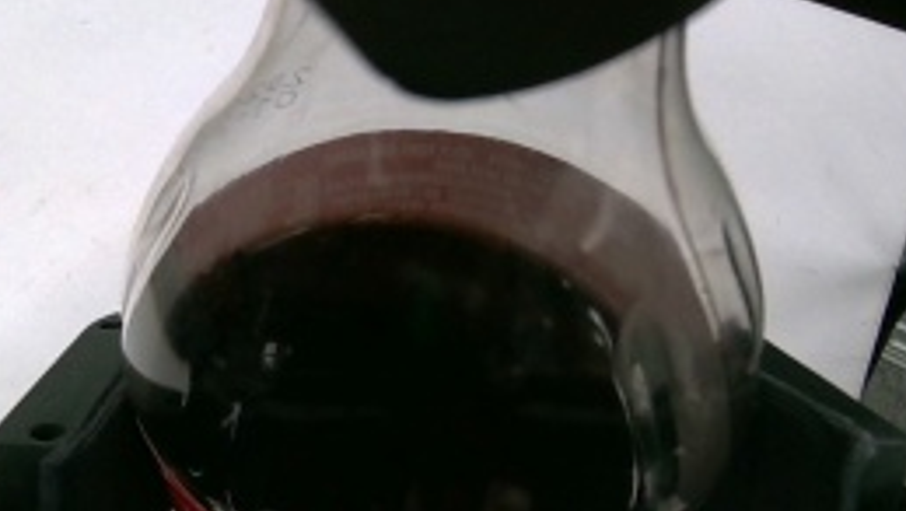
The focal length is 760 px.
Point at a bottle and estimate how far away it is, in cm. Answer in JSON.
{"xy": [442, 288], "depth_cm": 6.6}
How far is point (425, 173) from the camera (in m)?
0.065
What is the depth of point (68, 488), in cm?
7.5
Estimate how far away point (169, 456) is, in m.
0.080
